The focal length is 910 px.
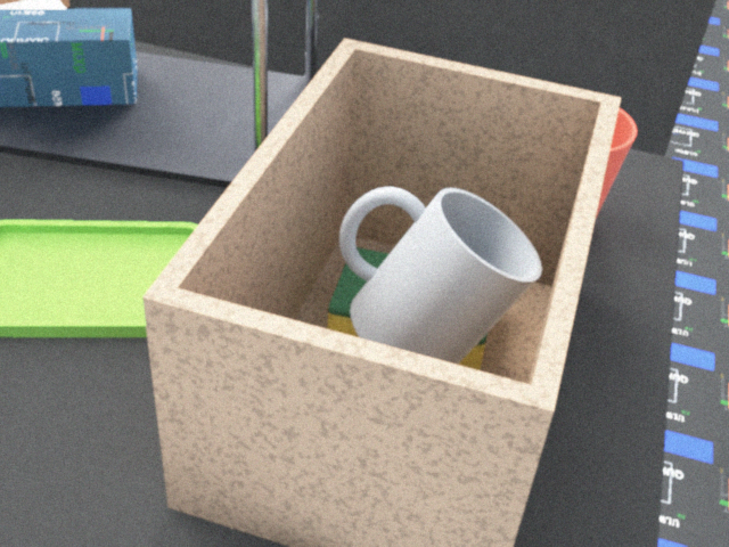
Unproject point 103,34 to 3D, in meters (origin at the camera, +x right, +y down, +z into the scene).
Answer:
(-0.239, -0.218, 0.841)

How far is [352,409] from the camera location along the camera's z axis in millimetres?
443

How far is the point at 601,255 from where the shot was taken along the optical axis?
764 mm

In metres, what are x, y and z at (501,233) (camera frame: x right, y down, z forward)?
(0.088, -0.026, 0.582)

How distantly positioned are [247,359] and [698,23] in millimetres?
837

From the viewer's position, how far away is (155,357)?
46.6 cm

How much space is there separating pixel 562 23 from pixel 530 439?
0.814 m

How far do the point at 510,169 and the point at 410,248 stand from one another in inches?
6.47

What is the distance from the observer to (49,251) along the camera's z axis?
717mm

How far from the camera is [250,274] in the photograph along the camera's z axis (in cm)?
55.0

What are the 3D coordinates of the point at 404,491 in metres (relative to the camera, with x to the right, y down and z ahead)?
(0.021, 0.112, 0.470)

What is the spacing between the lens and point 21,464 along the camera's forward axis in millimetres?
568

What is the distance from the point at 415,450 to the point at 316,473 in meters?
0.065

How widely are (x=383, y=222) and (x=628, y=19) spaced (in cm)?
53.2

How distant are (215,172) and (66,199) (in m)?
0.126

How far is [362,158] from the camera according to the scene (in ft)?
2.318

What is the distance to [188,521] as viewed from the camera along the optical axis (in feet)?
1.787

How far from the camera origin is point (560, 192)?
0.669 m
